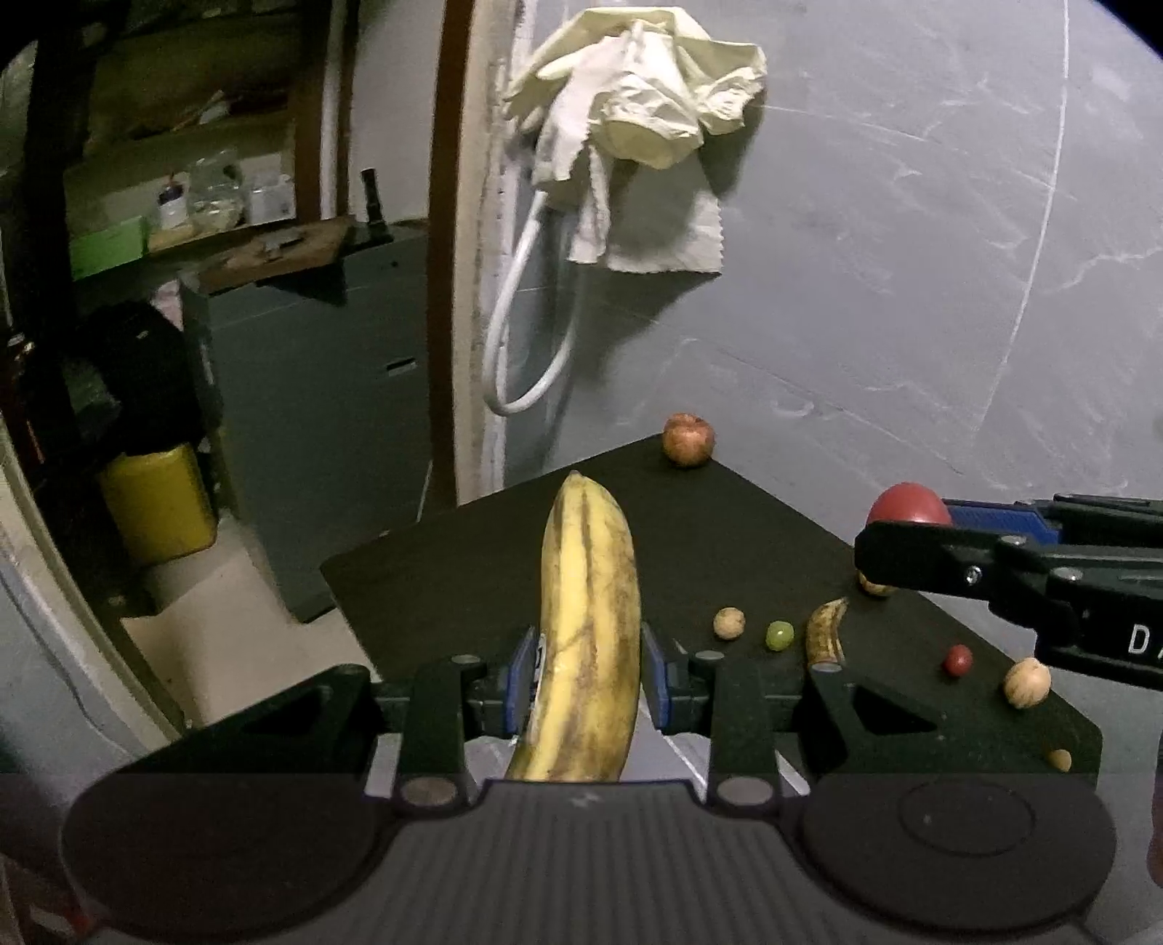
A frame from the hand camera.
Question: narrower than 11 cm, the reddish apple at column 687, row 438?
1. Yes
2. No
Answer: 1

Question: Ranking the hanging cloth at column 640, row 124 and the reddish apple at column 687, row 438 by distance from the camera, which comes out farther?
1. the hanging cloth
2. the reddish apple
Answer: 2

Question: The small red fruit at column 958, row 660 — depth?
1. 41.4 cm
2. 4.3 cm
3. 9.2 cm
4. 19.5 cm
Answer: 1

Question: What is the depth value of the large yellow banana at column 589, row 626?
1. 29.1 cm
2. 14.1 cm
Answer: 2

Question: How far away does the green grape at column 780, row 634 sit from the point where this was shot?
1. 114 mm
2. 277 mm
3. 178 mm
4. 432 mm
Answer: 4

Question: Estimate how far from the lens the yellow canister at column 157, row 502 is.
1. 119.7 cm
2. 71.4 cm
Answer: 1

